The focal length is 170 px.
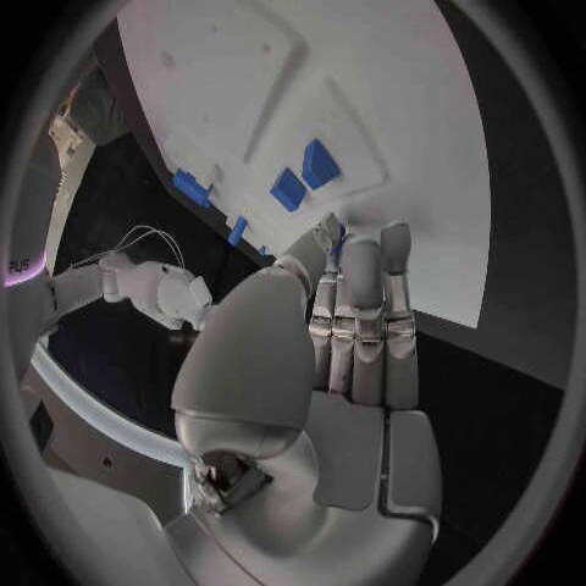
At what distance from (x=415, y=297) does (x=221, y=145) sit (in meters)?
0.240

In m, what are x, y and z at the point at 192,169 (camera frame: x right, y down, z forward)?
(-0.134, -0.132, 0.169)

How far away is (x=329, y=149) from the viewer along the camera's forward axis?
78mm

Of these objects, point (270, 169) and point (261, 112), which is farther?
point (270, 169)

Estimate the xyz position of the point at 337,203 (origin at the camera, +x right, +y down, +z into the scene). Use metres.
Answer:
(0.034, -0.058, 0.121)

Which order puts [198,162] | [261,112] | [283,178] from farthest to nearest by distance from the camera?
[198,162] > [283,178] > [261,112]

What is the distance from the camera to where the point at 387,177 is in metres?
0.078

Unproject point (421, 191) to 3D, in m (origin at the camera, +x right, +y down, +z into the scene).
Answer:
(0.070, -0.046, 0.069)

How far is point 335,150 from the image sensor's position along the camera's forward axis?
0.076 metres

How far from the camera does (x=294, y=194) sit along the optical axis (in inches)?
4.36

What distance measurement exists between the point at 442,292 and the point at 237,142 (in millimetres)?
212

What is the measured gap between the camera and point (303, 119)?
7.0cm

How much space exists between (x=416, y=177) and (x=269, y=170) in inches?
4.45

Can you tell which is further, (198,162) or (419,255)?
(198,162)

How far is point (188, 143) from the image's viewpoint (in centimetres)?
13.5

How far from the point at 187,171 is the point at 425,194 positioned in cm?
27.6

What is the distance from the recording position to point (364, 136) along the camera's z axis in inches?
2.48

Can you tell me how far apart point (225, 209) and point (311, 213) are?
0.721 feet

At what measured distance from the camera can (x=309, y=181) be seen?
0.262 ft

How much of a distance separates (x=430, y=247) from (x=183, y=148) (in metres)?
0.264

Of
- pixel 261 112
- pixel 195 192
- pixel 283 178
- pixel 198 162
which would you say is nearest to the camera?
pixel 261 112

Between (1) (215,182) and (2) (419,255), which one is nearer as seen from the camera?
(2) (419,255)

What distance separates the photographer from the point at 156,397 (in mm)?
1079
